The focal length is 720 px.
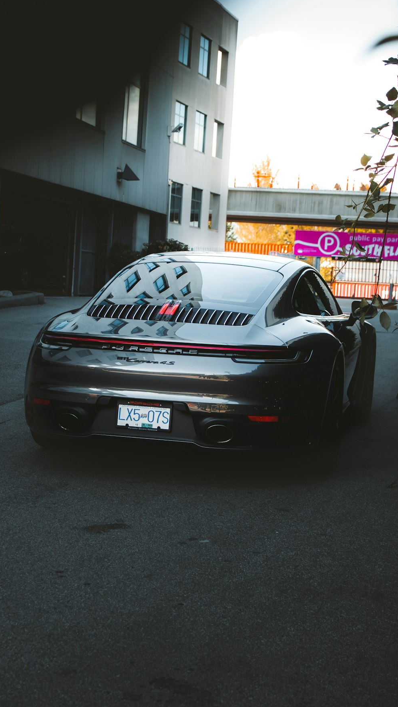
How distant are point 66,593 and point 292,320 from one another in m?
2.41

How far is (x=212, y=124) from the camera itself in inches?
1219

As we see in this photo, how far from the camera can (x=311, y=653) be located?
7.89ft

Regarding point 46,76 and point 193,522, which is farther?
point 193,522

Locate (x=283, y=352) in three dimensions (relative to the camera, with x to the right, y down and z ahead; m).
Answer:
(0.49, 0.00, 4.17)

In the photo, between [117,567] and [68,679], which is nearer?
[68,679]

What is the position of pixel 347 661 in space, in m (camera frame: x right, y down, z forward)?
(0.49, 1.01, 2.36)

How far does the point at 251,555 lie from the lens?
129 inches

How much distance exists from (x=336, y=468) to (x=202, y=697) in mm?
2968

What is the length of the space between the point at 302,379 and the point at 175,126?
23795 mm

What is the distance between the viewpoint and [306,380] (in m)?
4.21

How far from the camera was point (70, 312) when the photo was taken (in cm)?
496

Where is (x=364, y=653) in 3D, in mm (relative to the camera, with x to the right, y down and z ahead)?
(557, 1007, 2419)

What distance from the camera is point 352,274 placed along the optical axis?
134ft

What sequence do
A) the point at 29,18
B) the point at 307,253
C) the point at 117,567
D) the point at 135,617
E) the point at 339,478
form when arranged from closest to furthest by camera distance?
the point at 29,18
the point at 135,617
the point at 117,567
the point at 339,478
the point at 307,253

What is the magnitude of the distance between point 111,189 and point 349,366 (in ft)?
53.9

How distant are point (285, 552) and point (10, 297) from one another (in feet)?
42.4

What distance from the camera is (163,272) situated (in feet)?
16.5

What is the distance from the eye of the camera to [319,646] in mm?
2454

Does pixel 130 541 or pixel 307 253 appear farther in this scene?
pixel 307 253

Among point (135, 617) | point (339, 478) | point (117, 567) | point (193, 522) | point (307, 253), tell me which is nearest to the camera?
point (135, 617)

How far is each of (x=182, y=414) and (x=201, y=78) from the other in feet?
93.1

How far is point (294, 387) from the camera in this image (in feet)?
13.6
